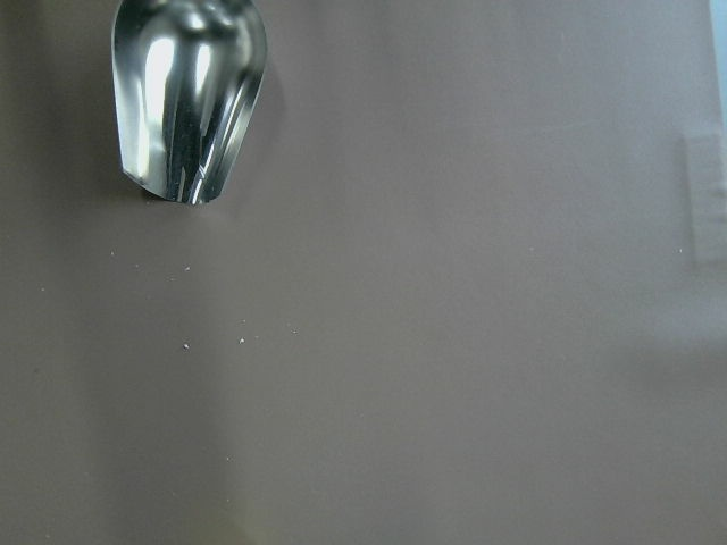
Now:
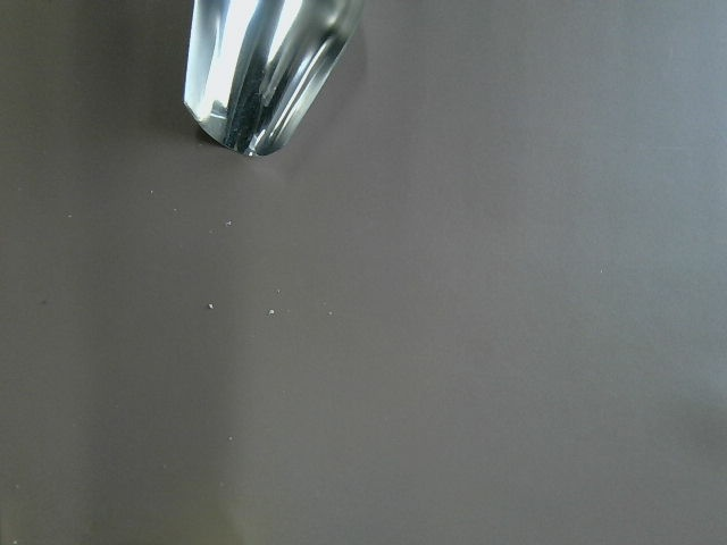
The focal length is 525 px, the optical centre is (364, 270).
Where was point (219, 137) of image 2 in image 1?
[163, 193]
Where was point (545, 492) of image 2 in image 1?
[516, 452]
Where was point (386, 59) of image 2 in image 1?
[302, 91]
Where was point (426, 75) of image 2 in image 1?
[342, 99]
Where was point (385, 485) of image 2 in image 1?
[373, 473]
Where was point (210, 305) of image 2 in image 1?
[186, 345]
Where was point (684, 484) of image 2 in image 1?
[637, 422]
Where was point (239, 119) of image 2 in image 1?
[177, 173]
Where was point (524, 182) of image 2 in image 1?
[448, 180]
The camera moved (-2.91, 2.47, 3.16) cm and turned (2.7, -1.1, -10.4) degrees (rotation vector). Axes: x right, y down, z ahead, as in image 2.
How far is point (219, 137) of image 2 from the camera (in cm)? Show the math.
Same point in image 1: (163, 193)
Lens distortion: small
Corrected for the turn = (163, 193) rotated by (-2.7, 1.1, 10.4) degrees = (191, 185)
Shift in y = 185 - 137 = 48 px
Pixels from centre = 185 - 270 = -85 px
Depth = (focal length * move down - pixels from centre * move ahead) / shift = (525 * 2.47 - (-85) * 3.16) / 48 = (1296.75 - (-268.6)) / 48 = 1565.35 / 48 = 32.6 cm
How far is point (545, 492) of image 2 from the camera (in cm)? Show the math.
Same point in image 1: (516, 452)
Lens distortion: small
Corrected for the turn = (516, 452) rotated by (-2.7, 1.1, 10.4) degrees = (491, 507)
Shift in x = 491 - 545 = -54 px
Pixels from centre = 491 - 364 = 127 px
Depth = (focal length * move right - pixels from centre * move ahead) / shift = (525 * (-2.91) - 127 * 3.16) / (-54) = (-1527.75 - 401.32) / (-54) = -1929.07 / (-54) = 35.7 cm
